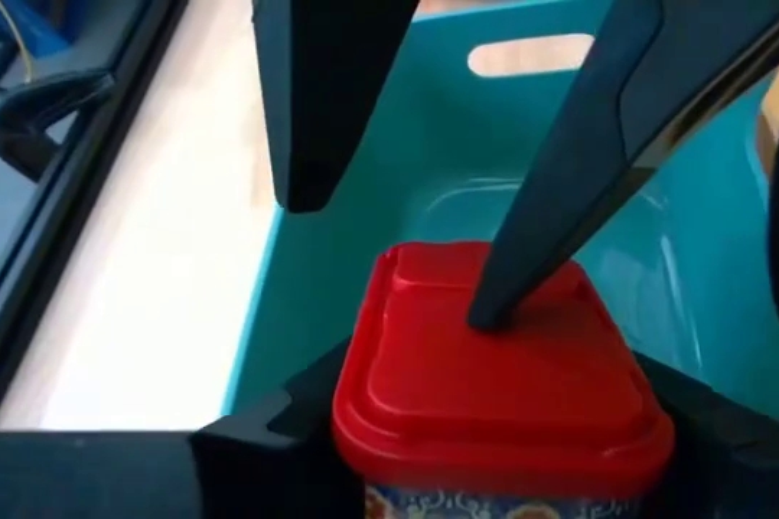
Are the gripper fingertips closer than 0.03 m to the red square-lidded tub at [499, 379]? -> No
